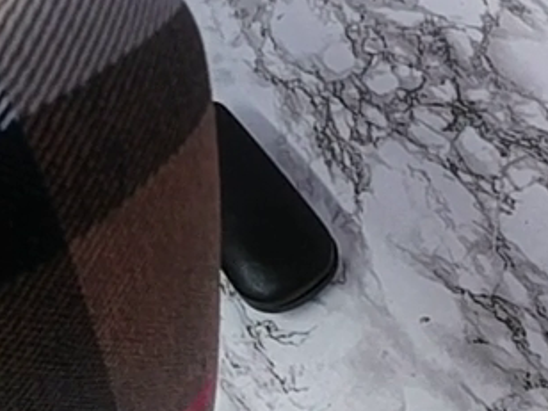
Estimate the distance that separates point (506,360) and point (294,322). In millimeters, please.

About 116 mm, straight-line.

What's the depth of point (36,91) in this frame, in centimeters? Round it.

Looks like 6 cm.

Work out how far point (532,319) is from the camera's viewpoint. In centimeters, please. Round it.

About 30 cm.

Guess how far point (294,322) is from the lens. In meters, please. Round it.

Its depth is about 0.34 m.

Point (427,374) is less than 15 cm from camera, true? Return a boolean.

false

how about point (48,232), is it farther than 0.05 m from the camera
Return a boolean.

true

